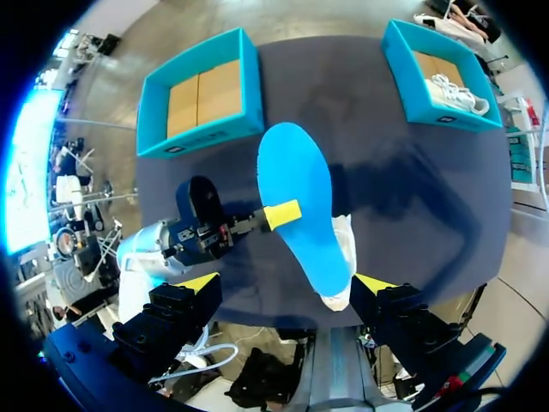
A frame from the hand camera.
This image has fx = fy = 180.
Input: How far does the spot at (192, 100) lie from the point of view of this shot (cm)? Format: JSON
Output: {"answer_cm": 45.9}
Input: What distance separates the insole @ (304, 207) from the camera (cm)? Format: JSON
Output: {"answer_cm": 21.4}
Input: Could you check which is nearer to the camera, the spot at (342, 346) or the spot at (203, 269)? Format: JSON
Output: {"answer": "spot at (203, 269)"}
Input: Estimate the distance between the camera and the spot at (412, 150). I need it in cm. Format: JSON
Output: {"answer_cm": 39.2}
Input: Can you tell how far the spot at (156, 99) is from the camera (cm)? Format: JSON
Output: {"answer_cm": 40.6}
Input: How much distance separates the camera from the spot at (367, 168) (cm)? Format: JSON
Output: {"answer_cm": 42.6}
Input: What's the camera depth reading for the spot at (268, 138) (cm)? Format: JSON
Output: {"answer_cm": 21.8}
